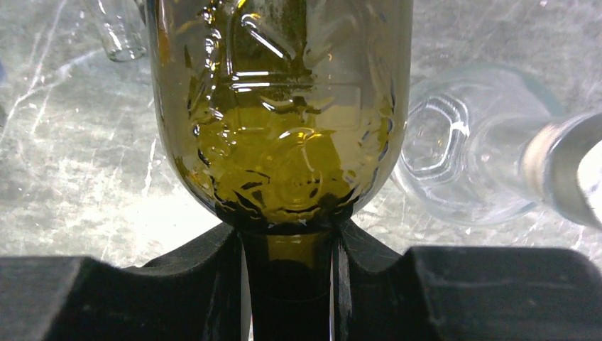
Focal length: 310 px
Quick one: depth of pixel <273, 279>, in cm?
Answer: About 10.5 centimeters.
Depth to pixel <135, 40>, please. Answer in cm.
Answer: About 31.2 centimeters.
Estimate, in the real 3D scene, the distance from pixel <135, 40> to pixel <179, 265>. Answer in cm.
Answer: About 32.1 centimeters.
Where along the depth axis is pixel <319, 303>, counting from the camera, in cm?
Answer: About 10.9 centimeters.
